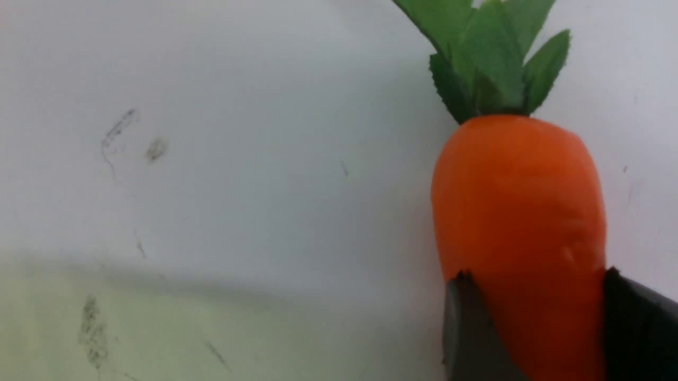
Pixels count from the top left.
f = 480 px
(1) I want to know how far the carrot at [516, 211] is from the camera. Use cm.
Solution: Roughly 10.9 centimetres.
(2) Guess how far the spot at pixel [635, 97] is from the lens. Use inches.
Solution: Estimated at 6.3 inches.
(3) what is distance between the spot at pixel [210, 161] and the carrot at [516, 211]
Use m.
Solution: Close to 0.101 metres.
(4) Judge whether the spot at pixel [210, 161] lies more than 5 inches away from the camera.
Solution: yes
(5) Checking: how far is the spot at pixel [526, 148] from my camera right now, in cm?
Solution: Maybe 11.3 centimetres.
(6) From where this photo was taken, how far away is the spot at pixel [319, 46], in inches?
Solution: Close to 6.8 inches.
